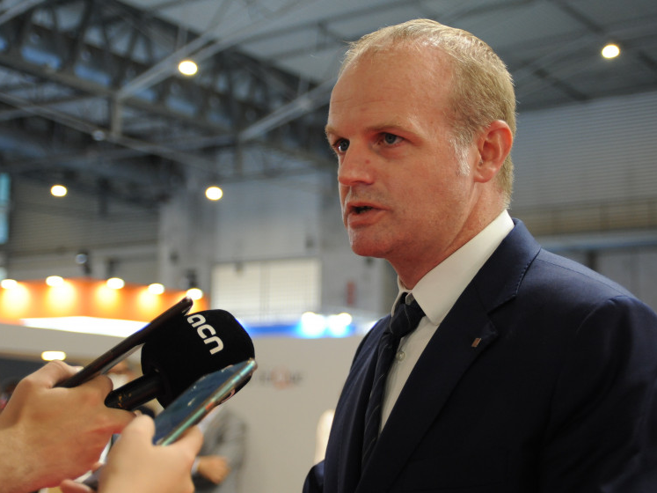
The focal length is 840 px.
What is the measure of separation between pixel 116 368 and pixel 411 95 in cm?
443

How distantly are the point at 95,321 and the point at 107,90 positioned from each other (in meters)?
4.91

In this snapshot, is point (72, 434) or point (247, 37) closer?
point (72, 434)

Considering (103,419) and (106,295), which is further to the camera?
(106,295)

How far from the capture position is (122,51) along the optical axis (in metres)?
15.1

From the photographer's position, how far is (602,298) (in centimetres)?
120

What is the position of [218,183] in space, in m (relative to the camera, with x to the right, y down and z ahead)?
(-2.65, -1.52, 20.26)

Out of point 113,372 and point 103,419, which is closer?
point 103,419

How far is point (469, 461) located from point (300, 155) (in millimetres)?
16011

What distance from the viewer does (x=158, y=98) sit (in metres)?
14.5

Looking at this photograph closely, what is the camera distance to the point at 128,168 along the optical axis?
66.1 ft

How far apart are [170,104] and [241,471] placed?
345 inches

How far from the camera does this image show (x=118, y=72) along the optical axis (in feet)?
45.0

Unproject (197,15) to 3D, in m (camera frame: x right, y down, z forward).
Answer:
(-2.12, -3.74, 13.61)

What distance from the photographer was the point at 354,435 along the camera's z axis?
1.43m

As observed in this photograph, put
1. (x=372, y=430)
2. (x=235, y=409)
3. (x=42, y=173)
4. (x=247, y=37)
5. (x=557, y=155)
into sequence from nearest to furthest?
1. (x=372, y=430)
2. (x=235, y=409)
3. (x=247, y=37)
4. (x=557, y=155)
5. (x=42, y=173)

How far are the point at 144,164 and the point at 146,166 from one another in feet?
0.25

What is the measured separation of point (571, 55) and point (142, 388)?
14.6 metres

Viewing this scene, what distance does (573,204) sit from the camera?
17314mm

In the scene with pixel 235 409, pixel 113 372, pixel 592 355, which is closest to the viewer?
pixel 592 355

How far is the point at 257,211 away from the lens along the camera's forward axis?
20950mm

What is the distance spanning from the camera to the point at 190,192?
21453 mm

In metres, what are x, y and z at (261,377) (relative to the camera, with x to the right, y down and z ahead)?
(-0.62, 1.22, 7.81)
